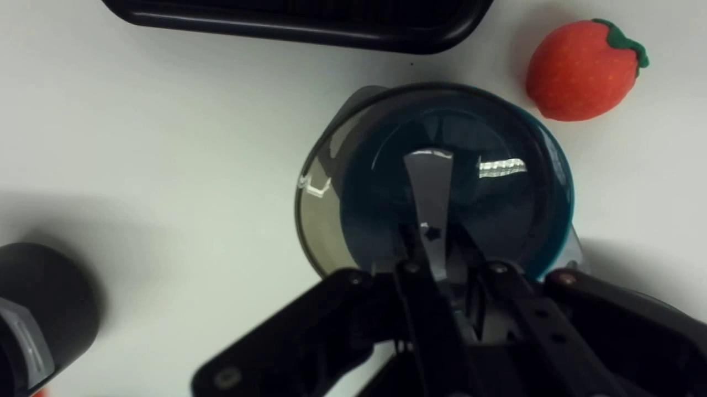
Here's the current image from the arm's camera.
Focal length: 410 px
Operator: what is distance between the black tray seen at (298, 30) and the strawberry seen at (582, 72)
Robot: 0.161m
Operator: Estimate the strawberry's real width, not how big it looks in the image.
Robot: 0.052m
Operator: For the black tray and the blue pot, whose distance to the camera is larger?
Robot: the black tray
